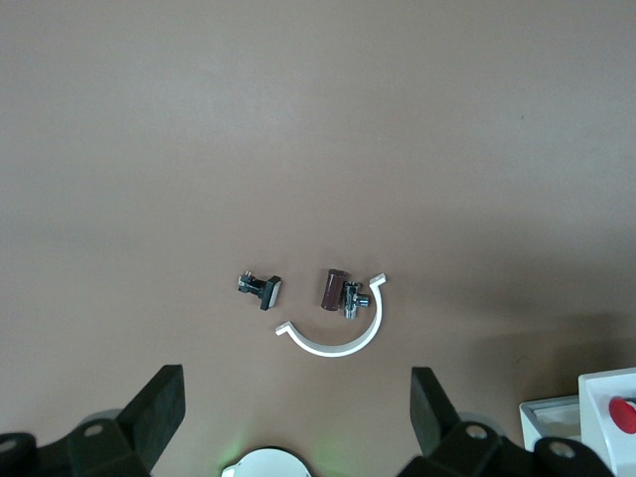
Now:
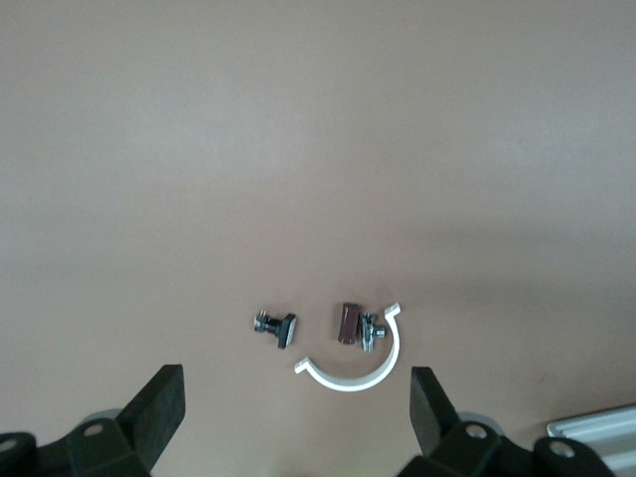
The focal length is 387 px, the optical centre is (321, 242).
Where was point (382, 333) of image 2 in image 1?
[365, 302]
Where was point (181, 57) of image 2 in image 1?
[179, 0]
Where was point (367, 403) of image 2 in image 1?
[345, 371]
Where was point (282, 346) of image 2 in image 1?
[265, 308]
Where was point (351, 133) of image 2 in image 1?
[350, 95]
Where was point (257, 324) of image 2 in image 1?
[241, 284]
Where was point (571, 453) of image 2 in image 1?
on the gripper
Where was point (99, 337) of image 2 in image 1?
[82, 286]
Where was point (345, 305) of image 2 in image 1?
[330, 272]
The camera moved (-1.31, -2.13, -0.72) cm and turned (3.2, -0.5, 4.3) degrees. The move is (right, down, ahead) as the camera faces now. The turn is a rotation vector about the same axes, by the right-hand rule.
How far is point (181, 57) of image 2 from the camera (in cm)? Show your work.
In image 1: (179, 0)
Lens distortion: small
Without the rotation = (179, 0) rotated by (-3.2, 0.5, -4.3) degrees = (171, 40)
Disparity in y = 40 - 57 = -17 px
Pixels from centre = 40 - 242 = -202 px
Depth = (focal length × move down - pixels from centre × move ahead) / disparity = (387 × (-2.13) - (-202) × (-0.72)) / (-17) = (-824.31 - 145.44) / (-17) = -969.75 / (-17) = 57.0 cm
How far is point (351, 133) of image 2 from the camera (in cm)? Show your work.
In image 1: (350, 95)
Lens distortion: small
Without the rotation = (350, 95) rotated by (-3.2, 0.5, -4.3) degrees = (343, 117)
Disparity in y = 117 - 133 = -16 px
Pixels from centre = 117 - 242 = -125 px
Depth = (focal length × move down - pixels from centre × move ahead) / disparity = (387 × (-2.13) - (-125) × (-0.72)) / (-16) = (-824.31 - 90) / (-16) = -914.31 / (-16) = 57.1 cm
